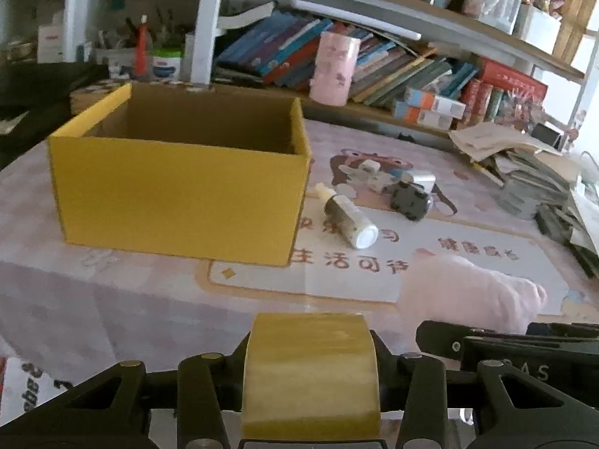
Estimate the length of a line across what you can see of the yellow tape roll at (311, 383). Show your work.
Real size ≈ 3.3 cm
Edges: (244, 377), (377, 377)
Apparent size = 377 - 244 = 133 px
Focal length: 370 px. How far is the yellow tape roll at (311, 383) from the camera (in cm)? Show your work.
Depth = focal length * real size / apparent size = 370 * 3.3 / 133 = 9.2 cm
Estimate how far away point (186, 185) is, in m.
0.312
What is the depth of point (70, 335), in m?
0.343
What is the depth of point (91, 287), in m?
0.302
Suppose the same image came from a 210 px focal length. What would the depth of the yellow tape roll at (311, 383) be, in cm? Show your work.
Depth = focal length * real size / apparent size = 210 * 3.3 / 133 = 5.2 cm
